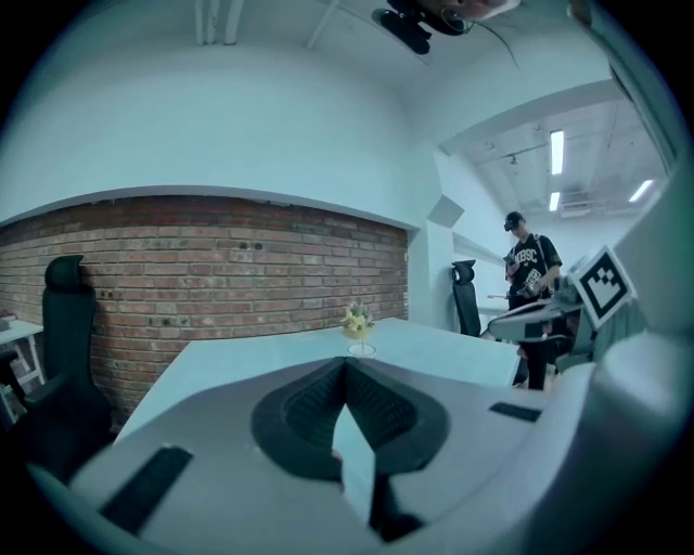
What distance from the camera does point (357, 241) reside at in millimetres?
1023

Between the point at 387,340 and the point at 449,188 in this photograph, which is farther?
the point at 449,188

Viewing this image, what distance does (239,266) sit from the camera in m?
0.689

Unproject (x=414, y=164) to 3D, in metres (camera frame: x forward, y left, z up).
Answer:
(1.116, -0.546, 0.920)

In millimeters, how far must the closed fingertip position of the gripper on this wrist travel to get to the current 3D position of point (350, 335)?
683

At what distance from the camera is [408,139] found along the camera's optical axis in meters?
1.124

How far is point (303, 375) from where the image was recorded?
0.081 m

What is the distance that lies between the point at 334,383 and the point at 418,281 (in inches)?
48.12

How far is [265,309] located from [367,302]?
0.611 metres

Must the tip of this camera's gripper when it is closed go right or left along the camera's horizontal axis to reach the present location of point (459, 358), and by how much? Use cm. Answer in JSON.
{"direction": "right", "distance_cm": 39.1}

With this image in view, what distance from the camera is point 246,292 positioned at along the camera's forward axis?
27.69 inches

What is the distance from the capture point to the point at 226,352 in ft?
1.692

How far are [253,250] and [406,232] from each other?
3.622ft

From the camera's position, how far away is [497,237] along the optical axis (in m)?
2.537

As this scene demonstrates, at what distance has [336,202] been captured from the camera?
79.7cm

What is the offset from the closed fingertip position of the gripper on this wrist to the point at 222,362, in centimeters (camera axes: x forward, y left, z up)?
(33.5, 43.5, -24.0)

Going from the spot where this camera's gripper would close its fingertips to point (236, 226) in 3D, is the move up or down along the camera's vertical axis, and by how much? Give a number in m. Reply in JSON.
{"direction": "up", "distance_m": 0.301}

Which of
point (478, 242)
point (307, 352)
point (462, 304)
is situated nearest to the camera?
point (307, 352)

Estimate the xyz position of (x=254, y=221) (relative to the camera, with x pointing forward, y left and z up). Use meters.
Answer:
(0.722, 0.459, 0.276)

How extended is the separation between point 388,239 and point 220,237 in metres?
1.040

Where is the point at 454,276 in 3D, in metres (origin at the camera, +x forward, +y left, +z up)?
(1.201, -0.881, 0.004)

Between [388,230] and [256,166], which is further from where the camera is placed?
[388,230]

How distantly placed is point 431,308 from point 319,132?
133.9cm

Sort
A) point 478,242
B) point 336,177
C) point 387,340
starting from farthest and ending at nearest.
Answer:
point 478,242, point 336,177, point 387,340

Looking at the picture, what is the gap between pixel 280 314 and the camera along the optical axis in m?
0.780

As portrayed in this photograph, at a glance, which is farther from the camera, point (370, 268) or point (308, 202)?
point (370, 268)

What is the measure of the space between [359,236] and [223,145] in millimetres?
886
